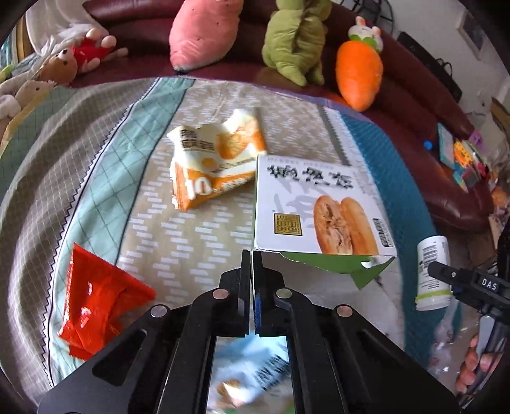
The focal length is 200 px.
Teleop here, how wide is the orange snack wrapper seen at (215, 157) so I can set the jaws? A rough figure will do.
11 cm

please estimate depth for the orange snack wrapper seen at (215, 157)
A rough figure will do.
20 cm

